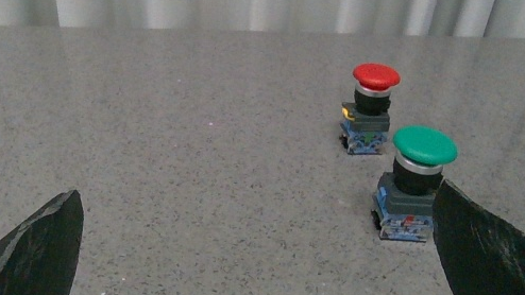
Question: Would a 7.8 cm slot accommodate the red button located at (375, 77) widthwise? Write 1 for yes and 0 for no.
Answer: 1

